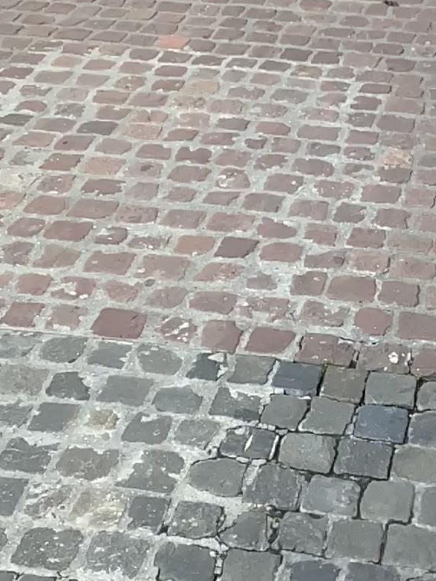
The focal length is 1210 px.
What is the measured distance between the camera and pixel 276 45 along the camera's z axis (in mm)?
3804

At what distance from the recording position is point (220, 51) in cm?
378

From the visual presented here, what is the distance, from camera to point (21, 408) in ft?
7.62

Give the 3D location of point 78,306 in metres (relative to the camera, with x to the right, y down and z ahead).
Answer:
(-0.30, 0.03, 2.61)

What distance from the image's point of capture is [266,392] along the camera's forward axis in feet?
7.66

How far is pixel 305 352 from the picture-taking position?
2.44m

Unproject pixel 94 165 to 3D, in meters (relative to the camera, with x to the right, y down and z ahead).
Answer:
(-0.32, -0.33, 3.16)

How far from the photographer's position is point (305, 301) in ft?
8.50

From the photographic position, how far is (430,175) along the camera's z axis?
120 inches

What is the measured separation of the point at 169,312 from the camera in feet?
8.46

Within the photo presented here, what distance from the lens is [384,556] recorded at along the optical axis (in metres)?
1.96
